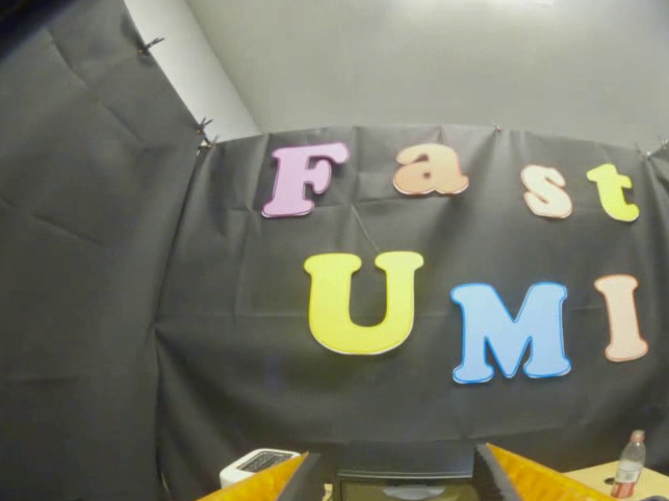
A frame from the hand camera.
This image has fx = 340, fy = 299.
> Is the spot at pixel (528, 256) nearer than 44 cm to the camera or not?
No.
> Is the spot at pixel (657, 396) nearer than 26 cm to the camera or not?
No.
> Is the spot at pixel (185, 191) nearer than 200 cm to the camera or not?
Yes.
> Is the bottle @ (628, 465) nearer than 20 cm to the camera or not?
No.
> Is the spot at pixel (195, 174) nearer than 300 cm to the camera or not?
Yes.
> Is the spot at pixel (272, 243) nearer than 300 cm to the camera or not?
Yes.
